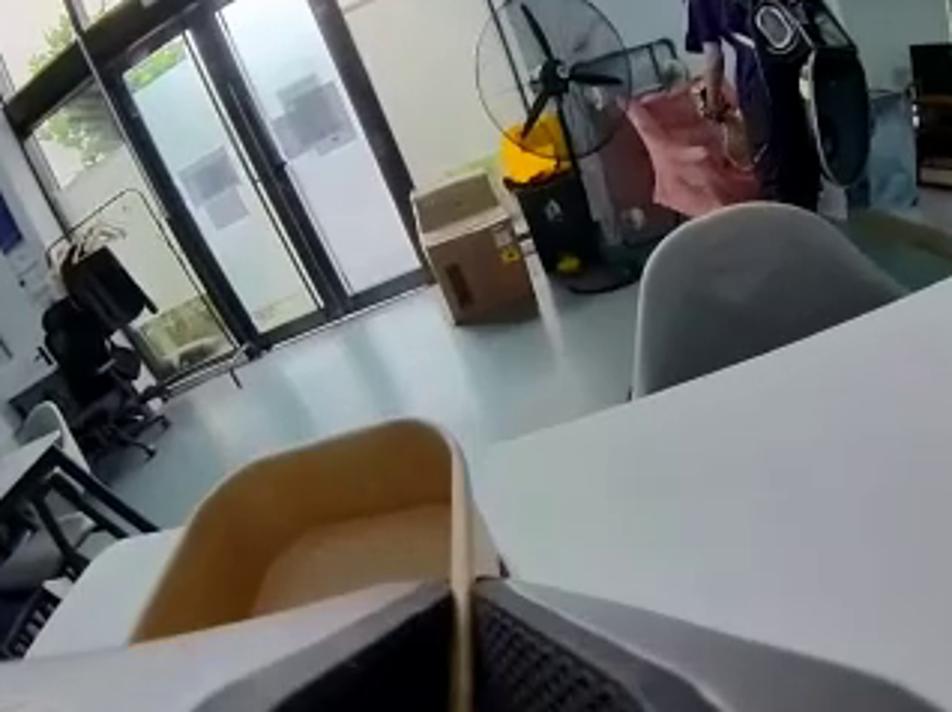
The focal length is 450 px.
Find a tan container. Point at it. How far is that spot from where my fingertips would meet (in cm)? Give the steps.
Where the fingertips would meet: pixel (434, 567), depth ~ 10.7 cm
Tan container: pixel (468, 237), depth ~ 224.7 cm
Ahead = object depth - fingertip depth = 224.7 - 10.7 = 214.0 cm
Right of the fingertips ~ 3.6 cm
Down from the fingertips ~ -64.8 cm
Distance = sqrt(ahead**2 + right**2 + down**2) = sqrt(214.0**2 + 3.6**2 + (-64.8)**2) = 223.6 cm
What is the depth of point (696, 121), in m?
1.966
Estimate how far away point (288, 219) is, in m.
2.963
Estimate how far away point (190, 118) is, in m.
2.585
